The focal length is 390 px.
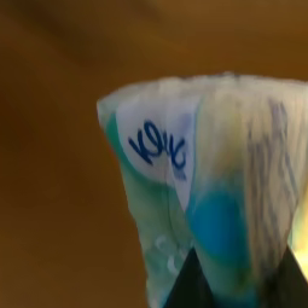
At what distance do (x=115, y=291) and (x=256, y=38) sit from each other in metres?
0.239

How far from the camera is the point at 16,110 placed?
0.240 m

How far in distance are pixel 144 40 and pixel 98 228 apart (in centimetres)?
13.3

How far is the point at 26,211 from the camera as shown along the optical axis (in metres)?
0.238

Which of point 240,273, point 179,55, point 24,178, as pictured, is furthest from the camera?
point 179,55

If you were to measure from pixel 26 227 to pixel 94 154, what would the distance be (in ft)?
0.188

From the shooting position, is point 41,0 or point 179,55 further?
point 179,55

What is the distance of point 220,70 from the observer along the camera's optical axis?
31.7 cm

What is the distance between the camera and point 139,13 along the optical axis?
28.4 centimetres

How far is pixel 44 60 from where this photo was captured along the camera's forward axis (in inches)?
9.81

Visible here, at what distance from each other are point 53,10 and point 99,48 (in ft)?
0.115

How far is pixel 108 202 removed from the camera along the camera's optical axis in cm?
26.1

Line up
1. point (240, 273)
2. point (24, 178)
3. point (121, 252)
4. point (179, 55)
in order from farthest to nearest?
point (179, 55) → point (121, 252) → point (24, 178) → point (240, 273)

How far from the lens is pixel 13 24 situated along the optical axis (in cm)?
24.3

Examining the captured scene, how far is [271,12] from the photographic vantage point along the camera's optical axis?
355 mm

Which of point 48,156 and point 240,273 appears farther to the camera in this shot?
point 48,156

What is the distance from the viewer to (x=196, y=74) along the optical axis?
0.304 meters

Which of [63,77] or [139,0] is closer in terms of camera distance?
[63,77]

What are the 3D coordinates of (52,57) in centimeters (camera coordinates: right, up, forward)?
(-6.0, 5.9, 25.2)

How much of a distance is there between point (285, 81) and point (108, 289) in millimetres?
238

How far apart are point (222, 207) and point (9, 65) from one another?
200 mm

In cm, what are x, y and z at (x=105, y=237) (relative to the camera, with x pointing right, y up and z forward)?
(-2.9, -5.2, 25.8)

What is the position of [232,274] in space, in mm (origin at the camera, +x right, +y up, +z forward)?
(15, -23, 73)
